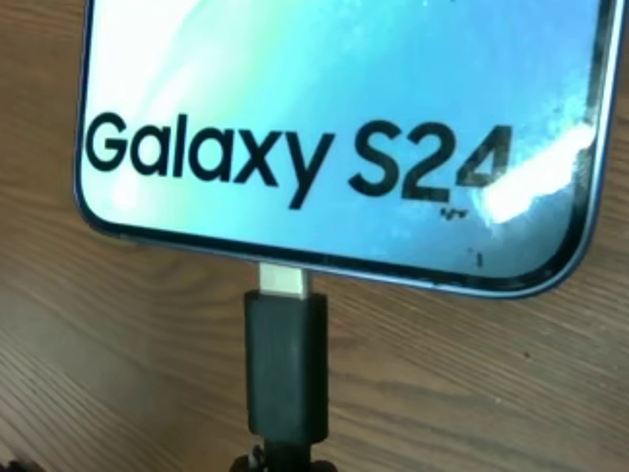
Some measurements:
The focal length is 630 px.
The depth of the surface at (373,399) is 34.6 cm.
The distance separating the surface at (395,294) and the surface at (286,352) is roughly 26.7 cm.
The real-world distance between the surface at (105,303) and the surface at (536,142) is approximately 43.3 cm.
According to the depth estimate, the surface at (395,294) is 34.9 cm from the camera.
